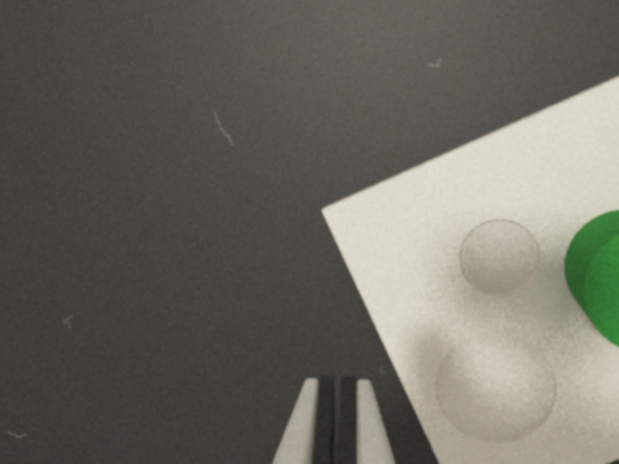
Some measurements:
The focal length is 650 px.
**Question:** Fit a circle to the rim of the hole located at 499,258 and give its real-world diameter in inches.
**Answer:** 1.1

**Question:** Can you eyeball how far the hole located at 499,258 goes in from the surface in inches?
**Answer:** 0.2

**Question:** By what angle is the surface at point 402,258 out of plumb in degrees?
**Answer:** 90

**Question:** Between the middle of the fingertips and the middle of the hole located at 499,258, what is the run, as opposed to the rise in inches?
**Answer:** 1.5

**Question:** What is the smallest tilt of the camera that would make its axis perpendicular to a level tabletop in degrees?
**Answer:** 15

